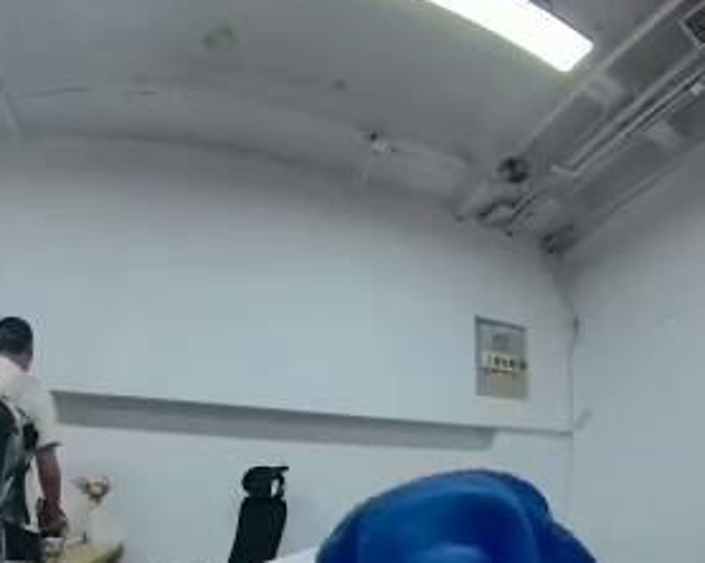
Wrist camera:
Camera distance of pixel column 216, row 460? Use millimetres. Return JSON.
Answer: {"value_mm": 1854}
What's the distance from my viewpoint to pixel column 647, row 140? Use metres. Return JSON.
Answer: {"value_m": 2.234}
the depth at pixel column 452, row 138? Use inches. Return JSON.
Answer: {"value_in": 102.3}
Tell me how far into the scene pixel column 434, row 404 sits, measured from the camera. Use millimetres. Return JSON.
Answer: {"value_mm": 2179}
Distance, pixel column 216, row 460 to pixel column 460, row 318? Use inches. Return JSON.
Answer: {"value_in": 68.0}
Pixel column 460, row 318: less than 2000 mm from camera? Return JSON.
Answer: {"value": false}
